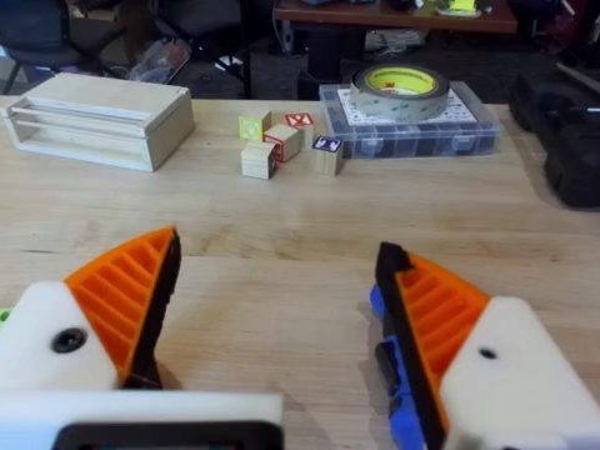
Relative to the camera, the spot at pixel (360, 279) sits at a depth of 38.8 cm.
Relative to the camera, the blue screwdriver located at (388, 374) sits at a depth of 29.5 cm.
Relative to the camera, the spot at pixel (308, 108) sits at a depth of 62.5 cm.
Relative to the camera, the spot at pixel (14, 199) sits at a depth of 45.7 cm.
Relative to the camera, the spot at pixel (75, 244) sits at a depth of 40.8 cm.
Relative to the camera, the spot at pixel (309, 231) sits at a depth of 43.1 cm.
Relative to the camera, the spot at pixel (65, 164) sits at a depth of 50.7 cm.
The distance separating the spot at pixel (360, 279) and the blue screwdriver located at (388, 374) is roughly 10.5 cm.
